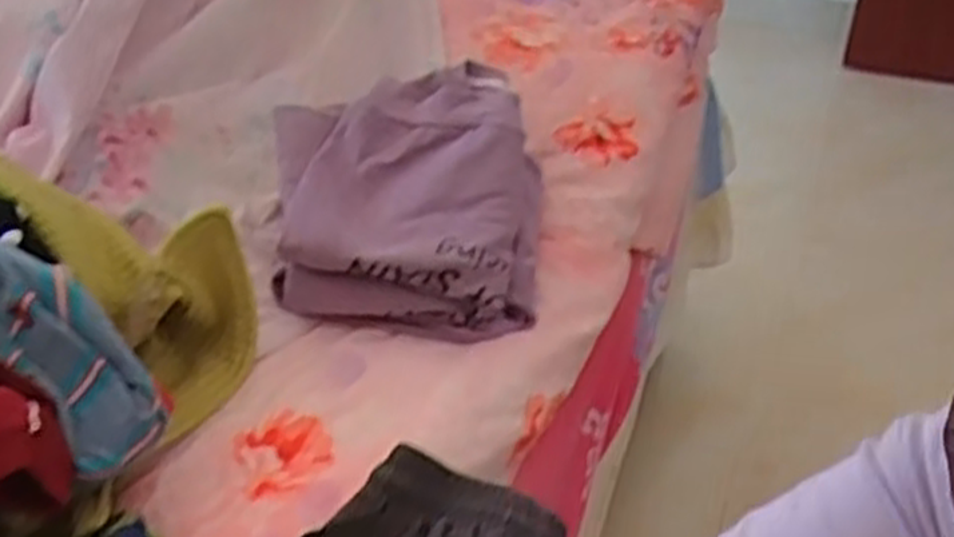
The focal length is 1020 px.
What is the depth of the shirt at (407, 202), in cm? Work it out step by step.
Edge pixels: (467, 61), (467, 342)
Real span ≈ 22.5 cm
Span in pixels = 342 - 61 = 281 px
Depth = focal length · real span / span in pixels = 1020 · 22.5 / 281 = 81.7 cm
